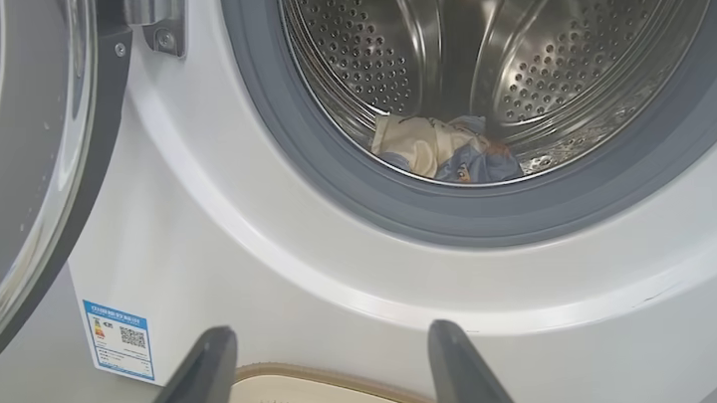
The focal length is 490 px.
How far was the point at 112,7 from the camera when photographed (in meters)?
0.25

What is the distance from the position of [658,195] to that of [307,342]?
0.29 metres

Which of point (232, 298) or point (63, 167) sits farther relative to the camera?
point (232, 298)

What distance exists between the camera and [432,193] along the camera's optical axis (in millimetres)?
375

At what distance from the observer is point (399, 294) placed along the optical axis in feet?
1.28

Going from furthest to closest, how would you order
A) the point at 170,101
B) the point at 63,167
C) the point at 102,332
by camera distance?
the point at 102,332, the point at 170,101, the point at 63,167

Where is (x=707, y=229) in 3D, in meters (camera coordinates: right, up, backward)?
(0.234, -0.019, -0.323)

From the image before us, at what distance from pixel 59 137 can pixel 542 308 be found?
342mm

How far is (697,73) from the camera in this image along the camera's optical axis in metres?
0.29

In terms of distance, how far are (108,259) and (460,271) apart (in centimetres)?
29.4

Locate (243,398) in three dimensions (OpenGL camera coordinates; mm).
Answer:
(-104, -178, -416)

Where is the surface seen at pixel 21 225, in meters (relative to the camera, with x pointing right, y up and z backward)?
(-0.128, -0.009, -0.176)

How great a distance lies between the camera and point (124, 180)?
1.150 feet

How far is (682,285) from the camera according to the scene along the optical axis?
33.3 cm

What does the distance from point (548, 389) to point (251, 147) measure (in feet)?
1.04

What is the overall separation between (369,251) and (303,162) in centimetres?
8.8

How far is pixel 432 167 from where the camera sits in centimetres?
47.8

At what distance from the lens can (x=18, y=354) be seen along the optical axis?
504 millimetres

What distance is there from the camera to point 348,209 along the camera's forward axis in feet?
1.18

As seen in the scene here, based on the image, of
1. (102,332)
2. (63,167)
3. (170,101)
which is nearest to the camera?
(63,167)

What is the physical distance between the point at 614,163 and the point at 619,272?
0.266ft
